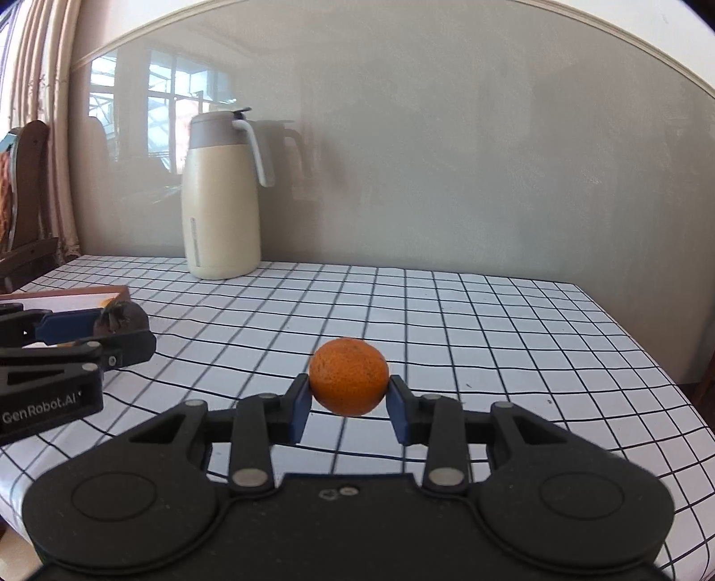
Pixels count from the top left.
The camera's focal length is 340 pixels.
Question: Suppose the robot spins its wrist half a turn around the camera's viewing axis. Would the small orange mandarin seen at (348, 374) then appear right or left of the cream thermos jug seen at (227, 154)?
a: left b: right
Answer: a: left

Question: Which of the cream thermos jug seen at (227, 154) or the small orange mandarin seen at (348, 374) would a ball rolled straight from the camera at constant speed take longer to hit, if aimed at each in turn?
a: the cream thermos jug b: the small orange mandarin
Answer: a: the cream thermos jug

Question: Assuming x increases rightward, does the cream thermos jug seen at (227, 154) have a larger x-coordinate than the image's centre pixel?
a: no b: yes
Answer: a: no

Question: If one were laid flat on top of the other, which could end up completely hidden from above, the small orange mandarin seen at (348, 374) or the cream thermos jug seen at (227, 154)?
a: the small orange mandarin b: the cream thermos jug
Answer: a: the small orange mandarin

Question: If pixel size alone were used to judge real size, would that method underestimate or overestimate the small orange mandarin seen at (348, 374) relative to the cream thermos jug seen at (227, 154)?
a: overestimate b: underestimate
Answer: a: overestimate

